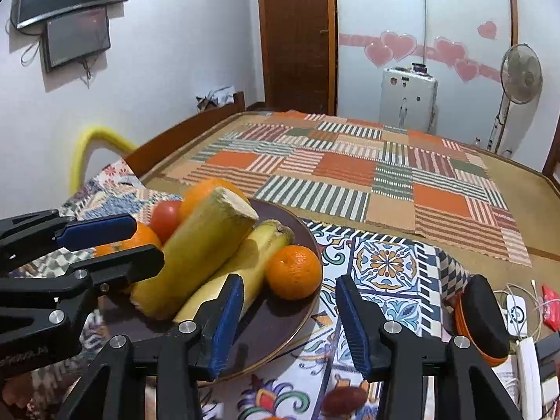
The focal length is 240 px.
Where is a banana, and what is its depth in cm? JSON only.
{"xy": [251, 259], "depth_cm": 16.4}
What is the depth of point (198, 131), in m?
1.014
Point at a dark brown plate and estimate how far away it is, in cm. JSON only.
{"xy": [279, 326], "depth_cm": 14.9}
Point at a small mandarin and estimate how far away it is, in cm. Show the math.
Pixel: (293, 272)
Opposite edges: (270, 289), (318, 257)
Span in pixels = sqrt((318 - 270)^2 + (289 - 257)^2) = 58 px
Actual span: about 3.7 cm
Distance from the camera = focal length * actual span / span in pixels = 240 * 3.7 / 58 = 15.3 cm
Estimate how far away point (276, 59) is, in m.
2.262
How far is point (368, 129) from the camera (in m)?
1.015
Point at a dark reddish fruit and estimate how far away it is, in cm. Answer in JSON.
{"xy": [343, 399], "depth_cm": 11.4}
